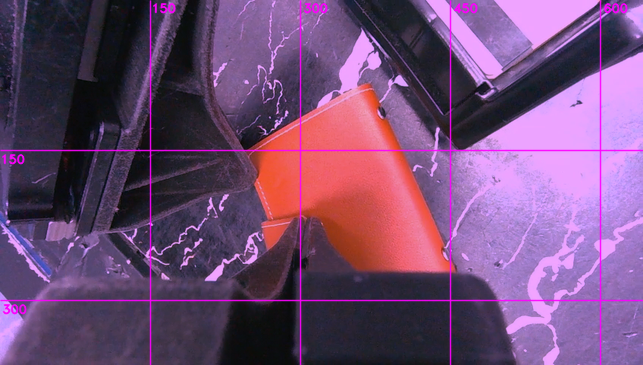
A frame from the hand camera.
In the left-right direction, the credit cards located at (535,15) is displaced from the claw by 9cm right.
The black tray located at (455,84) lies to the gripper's right.
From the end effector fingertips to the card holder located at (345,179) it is 3cm.
